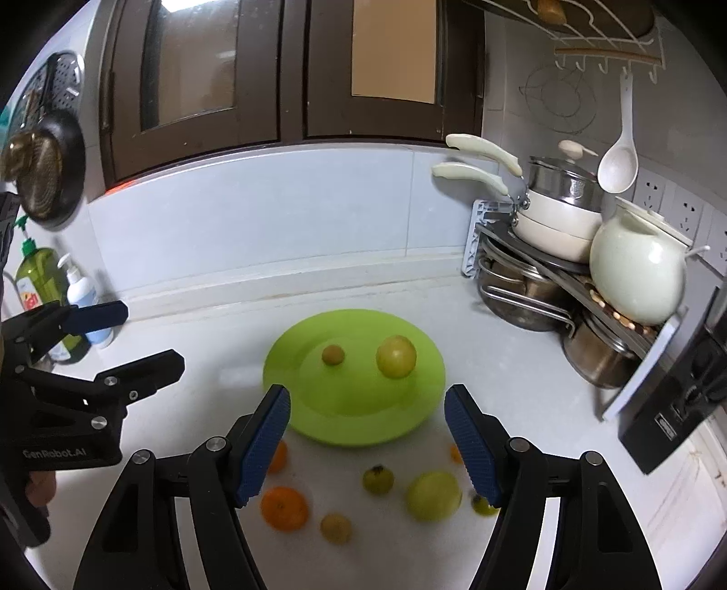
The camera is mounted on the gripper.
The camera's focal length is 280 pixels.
Query: For my lab report, what is the width of the larger yellow fruit at <397, 353>, in metres? Answer in a sentence.
Result: I'd put it at 0.047 m.
Query: Tell me: the orange fruit at <284, 508> or the larger yellow fruit at <397, 353>, which is nearer the camera? Tell me briefly.
Result: the orange fruit
Query: From where this photo was taken, how far away is the green plate, in metres? Tell me briefly.
Result: 0.307 m or so.
